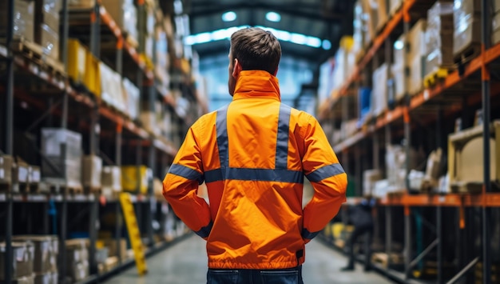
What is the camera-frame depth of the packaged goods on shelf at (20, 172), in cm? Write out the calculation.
Edge pixels: (21, 159), (20, 192)
Actual size across the view ≈ 29.0 cm
Size in the image = √((21 - 20)² + (192 - 159)²) = 33 px
Focal length ≈ 620 px
Depth = focal length × actual size / size in the image = 620 × 29.0 / 33 = 544.8 cm
